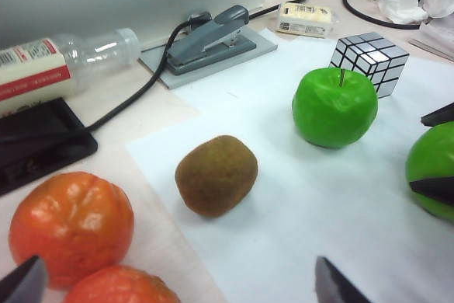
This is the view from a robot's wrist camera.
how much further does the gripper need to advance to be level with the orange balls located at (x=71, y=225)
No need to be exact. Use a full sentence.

Along the gripper's pointing direction, the orange balls located at (x=71, y=225) lies ahead of the fingertips by 9 cm.

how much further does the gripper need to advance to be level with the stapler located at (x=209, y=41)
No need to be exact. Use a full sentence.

Along the gripper's pointing direction, the stapler located at (x=209, y=41) lies ahead of the fingertips by 37 cm.

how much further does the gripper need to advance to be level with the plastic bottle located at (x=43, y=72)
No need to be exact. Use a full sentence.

Along the gripper's pointing direction, the plastic bottle located at (x=43, y=72) lies ahead of the fingertips by 26 cm.

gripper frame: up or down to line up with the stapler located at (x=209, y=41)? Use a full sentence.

For pointing at the stapler located at (x=209, y=41), the required vertical shift in the gripper's own frame is down.

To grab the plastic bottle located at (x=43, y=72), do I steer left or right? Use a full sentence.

To center on the plastic bottle located at (x=43, y=72), the arm must translate left.

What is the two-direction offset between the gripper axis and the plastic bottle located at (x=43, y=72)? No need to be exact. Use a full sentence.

To center the plastic bottle located at (x=43, y=72) on the tool axis, the gripper moves 16 cm to the left and 5 cm down.

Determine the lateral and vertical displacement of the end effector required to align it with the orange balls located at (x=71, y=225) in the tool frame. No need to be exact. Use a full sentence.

The in-plane displacement from the gripper axis to the orange balls located at (x=71, y=225) amounts to 8 cm to the left and 8 cm down.

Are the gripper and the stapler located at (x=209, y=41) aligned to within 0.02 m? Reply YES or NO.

NO

